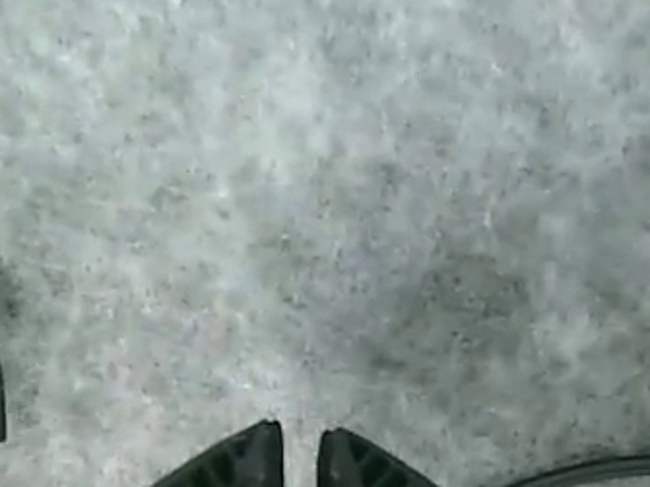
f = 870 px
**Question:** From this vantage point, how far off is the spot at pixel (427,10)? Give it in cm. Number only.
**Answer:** 13.9

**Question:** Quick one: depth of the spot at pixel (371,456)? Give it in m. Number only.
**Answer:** 0.116

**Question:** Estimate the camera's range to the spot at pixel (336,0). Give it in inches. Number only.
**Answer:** 5.5

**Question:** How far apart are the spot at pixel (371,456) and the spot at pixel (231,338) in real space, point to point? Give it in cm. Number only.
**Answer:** 3.7

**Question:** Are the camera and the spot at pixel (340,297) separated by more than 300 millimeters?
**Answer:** No

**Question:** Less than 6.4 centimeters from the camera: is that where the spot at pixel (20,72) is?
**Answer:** No

